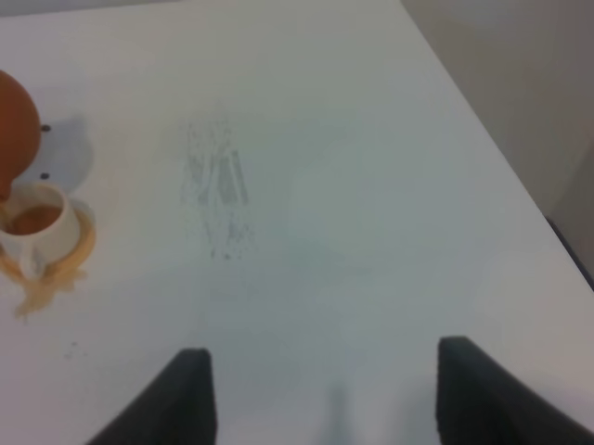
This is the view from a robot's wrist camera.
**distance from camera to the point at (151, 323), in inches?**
about 15.0 inches

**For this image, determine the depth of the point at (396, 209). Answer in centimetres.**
about 45.9 centimetres

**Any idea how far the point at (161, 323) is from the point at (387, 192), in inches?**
about 8.4 inches

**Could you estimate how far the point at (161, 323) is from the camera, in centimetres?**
about 38.2 centimetres

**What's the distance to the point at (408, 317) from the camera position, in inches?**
about 15.4 inches

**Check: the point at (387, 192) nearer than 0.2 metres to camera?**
no

